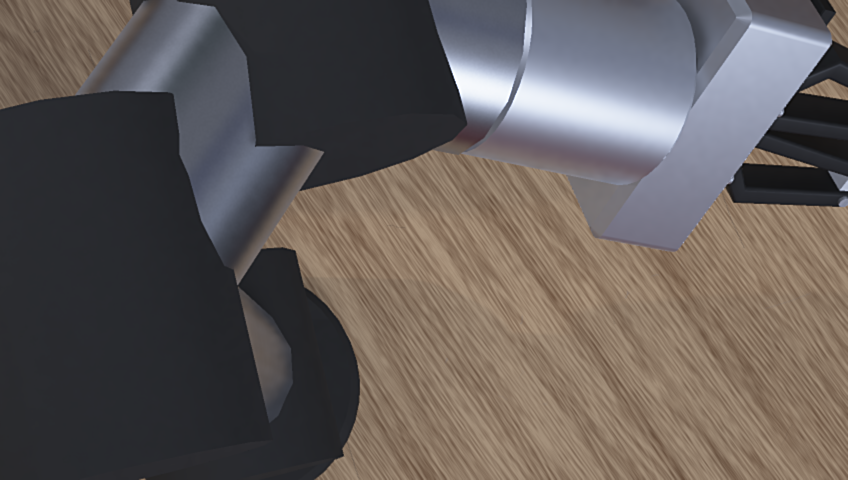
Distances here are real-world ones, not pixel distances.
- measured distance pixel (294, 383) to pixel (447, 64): 31.7 centimeters.
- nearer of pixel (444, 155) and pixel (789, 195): Pixel (789, 195).
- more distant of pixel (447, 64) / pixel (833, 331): Pixel (833, 331).
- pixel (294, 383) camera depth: 85.9 centimeters.
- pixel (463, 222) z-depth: 102.0 centimeters.
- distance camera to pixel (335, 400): 97.1 centimeters.
